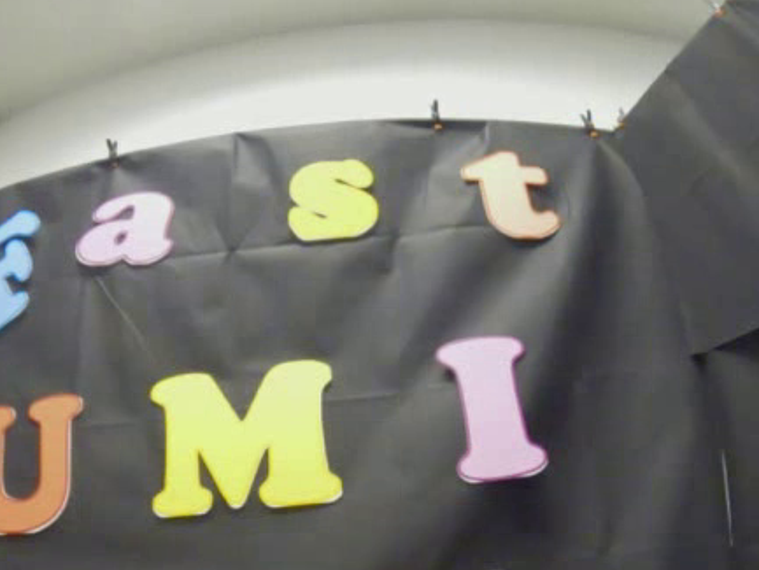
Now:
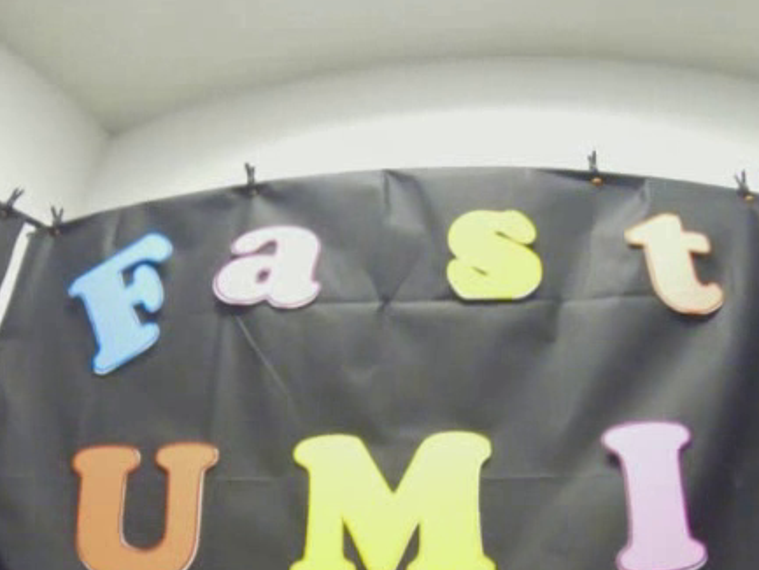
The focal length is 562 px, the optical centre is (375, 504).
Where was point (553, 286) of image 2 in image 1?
[389, 223]
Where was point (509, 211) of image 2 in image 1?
[347, 160]
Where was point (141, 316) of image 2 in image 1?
[12, 286]
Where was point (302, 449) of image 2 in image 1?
[158, 390]
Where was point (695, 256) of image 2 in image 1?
[530, 188]
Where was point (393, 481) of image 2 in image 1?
[242, 410]
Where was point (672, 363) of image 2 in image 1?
[507, 284]
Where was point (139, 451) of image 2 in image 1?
[14, 409]
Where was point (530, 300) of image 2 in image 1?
[367, 237]
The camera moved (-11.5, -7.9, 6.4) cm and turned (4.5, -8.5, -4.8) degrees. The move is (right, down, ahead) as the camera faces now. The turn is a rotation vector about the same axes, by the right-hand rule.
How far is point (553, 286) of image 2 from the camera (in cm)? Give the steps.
In image 1: (389, 223)
Lens distortion: too large to triangulate
Depth by eye: about 101.1 cm
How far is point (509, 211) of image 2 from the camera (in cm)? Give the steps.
In image 1: (347, 160)
Lens distortion: too large to triangulate
Depth by eye: about 104.7 cm
